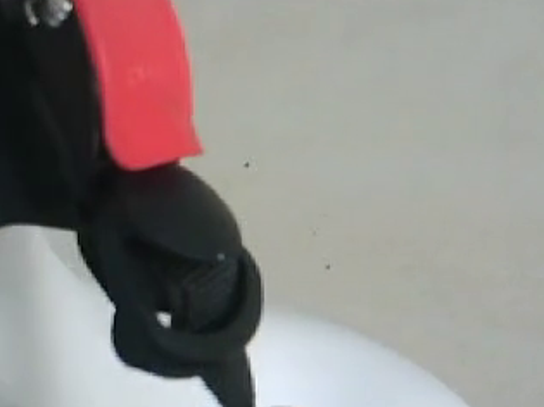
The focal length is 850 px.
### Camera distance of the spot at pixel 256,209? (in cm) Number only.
45.2

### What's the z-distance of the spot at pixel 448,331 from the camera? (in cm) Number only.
36.4

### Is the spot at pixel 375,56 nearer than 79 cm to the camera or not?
Yes.

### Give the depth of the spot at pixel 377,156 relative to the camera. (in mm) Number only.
421

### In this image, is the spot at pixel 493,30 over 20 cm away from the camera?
Yes.

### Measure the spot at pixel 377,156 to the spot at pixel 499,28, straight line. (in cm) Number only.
8.2

